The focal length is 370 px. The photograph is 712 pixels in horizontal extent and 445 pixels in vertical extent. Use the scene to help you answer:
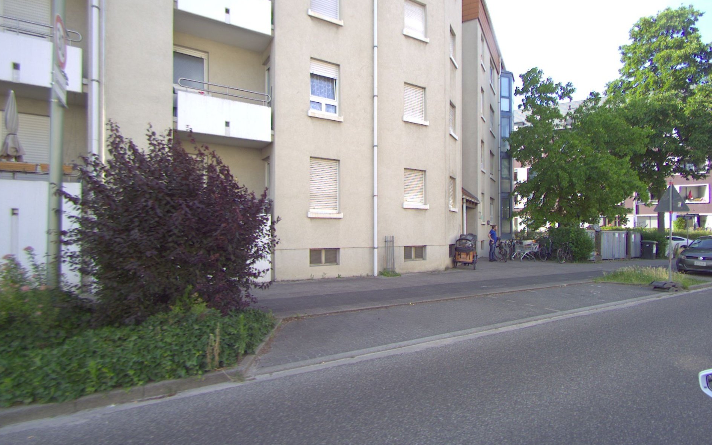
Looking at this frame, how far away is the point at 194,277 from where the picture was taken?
4.49 meters

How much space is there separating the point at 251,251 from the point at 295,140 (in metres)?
5.80

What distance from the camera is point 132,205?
4349 millimetres

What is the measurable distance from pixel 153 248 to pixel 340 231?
687 centimetres

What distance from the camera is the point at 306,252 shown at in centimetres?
1061

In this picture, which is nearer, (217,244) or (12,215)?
(217,244)

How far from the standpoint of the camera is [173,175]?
14.4 feet

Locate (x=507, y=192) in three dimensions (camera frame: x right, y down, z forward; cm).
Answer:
(948, -183, 2315)

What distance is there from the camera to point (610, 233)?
20606 mm

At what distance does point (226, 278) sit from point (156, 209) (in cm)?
134

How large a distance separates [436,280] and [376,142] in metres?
4.67

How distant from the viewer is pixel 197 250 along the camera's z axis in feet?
14.6

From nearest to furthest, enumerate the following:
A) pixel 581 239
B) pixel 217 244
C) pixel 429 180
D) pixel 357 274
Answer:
pixel 217 244, pixel 357 274, pixel 429 180, pixel 581 239

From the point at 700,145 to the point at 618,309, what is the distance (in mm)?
23946

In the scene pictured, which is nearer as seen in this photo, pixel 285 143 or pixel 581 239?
pixel 285 143

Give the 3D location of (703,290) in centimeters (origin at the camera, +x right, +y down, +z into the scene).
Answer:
(892, 168, 942)

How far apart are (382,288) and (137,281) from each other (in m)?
5.55

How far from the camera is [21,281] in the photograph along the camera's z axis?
153 inches

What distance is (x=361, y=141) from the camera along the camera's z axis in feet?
37.8

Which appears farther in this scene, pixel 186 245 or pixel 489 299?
pixel 489 299

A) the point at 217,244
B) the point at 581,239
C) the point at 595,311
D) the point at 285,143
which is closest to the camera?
the point at 217,244

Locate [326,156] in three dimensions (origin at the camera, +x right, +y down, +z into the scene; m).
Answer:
(-0.87, -1.88, 10.92)

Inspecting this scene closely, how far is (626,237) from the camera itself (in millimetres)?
21713
